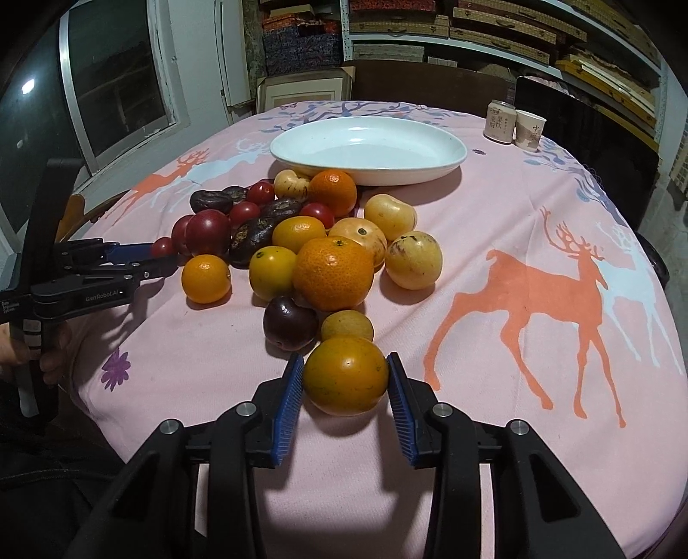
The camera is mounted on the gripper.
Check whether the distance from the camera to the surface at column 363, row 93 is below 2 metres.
Yes.
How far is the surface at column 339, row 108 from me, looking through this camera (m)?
Approximately 0.578 metres.
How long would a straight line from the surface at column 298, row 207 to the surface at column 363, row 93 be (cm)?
Around 138.6 centimetres, point to point.
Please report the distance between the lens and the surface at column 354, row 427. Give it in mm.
I'd say 119 millimetres.
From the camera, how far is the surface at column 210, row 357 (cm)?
Depth: 14.6 centimetres.
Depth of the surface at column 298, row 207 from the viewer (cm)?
The camera is 22.7 centimetres from the surface at column 298, row 207.
